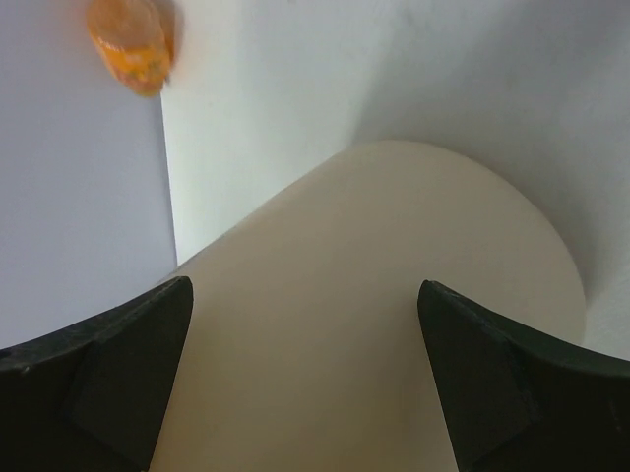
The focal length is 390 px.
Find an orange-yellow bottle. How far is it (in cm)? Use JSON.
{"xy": [125, 27], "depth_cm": 33.8}
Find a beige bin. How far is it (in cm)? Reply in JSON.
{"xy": [305, 376], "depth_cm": 12.0}
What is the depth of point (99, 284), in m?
0.751
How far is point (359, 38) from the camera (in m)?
0.236
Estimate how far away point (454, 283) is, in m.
0.155
